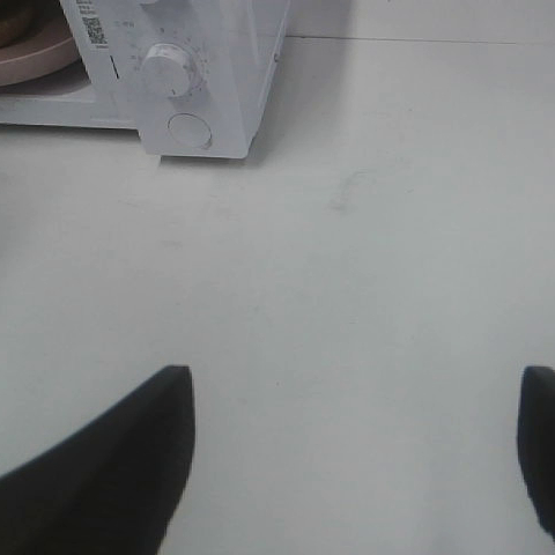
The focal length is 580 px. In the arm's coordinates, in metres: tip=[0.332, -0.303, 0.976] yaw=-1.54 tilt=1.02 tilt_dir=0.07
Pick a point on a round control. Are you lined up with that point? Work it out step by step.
Round control: pixel (169, 66)
Going straight down, the gripper lands: below the picture
Offset right in the picture ~ -0.145 m
Offset up in the picture ~ 0.331 m
Picture right, in the arm's axes = (cos(yaw), sin(yaw)) = (cos(-1.54), sin(-1.54)) = (0.031, -1.000)
Picture up, in the arm's axes = (-sin(yaw), cos(yaw)) = (1.000, 0.031)
Move = offset right * picture right + offset up * picture up = -0.145 * (0.031, -1.000) + 0.331 * (1.000, 0.031) = (0.327, 0.155) m
New position = tip + move = (0.332, -0.303) + (0.327, 0.155) = (0.659, -0.148) m
Distance to move = sqrt(0.327**2 + 0.155**2) = 0.362 m
Lined up (within 0.02 m)? 0.362 >= 0.02, so no
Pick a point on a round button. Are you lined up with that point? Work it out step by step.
Round button: pixel (190, 130)
Going straight down, the gripper lands: below the picture
Offset right in the picture ~ -0.151 m
Offset up in the picture ~ 0.343 m
Picture right, in the arm's axes = (cos(yaw), sin(yaw)) = (cos(-1.54), sin(-1.54)) = (0.031, -1.000)
Picture up, in the arm's axes = (-sin(yaw), cos(yaw)) = (1.000, 0.031)
Move = offset right * picture right + offset up * picture up = -0.151 * (0.031, -1.000) + 0.343 * (1.000, 0.031) = (0.338, 0.162) m
New position = tip + move = (0.332, -0.303) + (0.338, 0.162) = (0.670, -0.141) m
Distance to move = sqrt(0.338**2 + 0.162**2) = 0.375 m
Lined up (within 0.02 m)? 0.375 >= 0.02, so no
